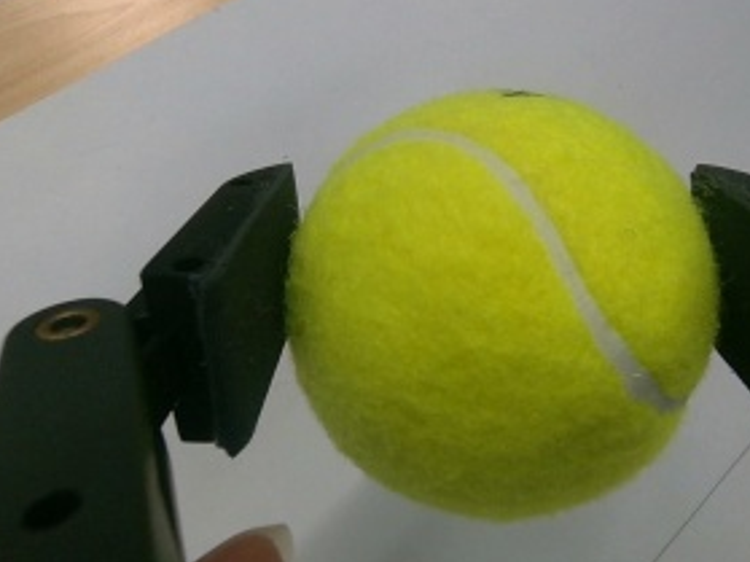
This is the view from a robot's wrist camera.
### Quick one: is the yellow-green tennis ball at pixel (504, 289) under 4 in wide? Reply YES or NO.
YES

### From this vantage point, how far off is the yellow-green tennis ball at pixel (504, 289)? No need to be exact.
I'd say 3 in.

